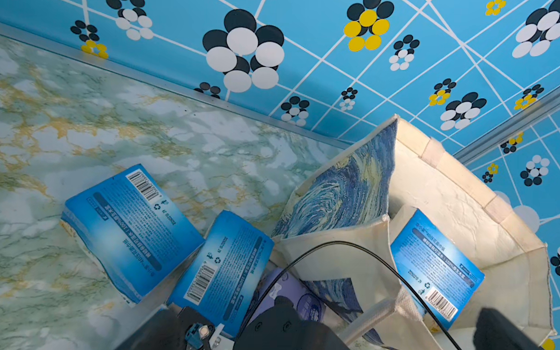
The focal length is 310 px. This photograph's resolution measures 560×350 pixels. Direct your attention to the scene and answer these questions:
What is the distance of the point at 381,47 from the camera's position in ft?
1.94

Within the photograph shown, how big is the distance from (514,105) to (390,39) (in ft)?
1.55

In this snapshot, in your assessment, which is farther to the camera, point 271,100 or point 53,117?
point 271,100

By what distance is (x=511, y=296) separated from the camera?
1.438 feet

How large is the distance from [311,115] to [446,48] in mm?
325

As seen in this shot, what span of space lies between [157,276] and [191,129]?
269 millimetres

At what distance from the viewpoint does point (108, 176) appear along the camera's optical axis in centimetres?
48.0

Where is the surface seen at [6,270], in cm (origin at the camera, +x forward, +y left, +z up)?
(38.6, 29.0, -9.4)

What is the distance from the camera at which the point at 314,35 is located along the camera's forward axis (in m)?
0.56

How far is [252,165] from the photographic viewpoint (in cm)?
62.0

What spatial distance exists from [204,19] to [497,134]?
0.84 metres

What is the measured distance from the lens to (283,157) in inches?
26.46

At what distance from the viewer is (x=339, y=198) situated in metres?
0.43

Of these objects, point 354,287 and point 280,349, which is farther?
point 354,287

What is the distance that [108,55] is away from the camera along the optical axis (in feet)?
1.88

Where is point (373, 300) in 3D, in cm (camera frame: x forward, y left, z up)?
(35.4, -10.9, -13.3)

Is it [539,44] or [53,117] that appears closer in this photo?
[53,117]

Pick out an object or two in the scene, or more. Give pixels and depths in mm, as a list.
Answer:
- cream canvas bag [462, 197]: 474 mm
